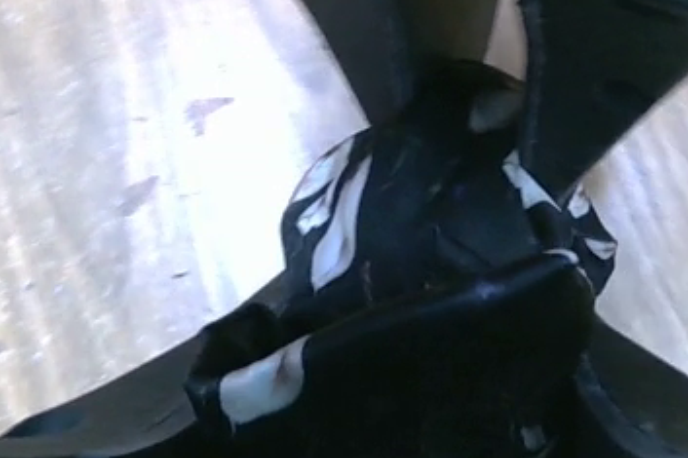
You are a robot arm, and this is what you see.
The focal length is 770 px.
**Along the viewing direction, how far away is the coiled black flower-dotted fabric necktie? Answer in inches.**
The camera is separated from the coiled black flower-dotted fabric necktie by 3.2 inches.

